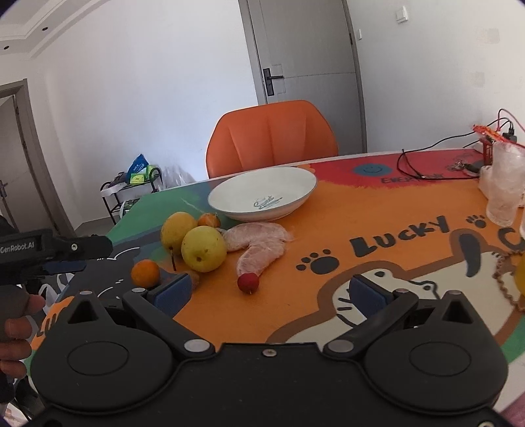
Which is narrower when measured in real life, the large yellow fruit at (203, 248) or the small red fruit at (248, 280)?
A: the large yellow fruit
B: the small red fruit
B
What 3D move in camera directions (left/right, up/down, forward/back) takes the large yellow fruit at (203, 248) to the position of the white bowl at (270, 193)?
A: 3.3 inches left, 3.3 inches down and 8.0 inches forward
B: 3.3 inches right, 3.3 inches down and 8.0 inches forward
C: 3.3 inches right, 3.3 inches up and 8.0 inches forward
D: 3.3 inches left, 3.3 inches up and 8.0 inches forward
C
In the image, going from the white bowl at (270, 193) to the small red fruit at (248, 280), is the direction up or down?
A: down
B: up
A
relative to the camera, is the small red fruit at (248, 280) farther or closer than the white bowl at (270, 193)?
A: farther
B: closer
B
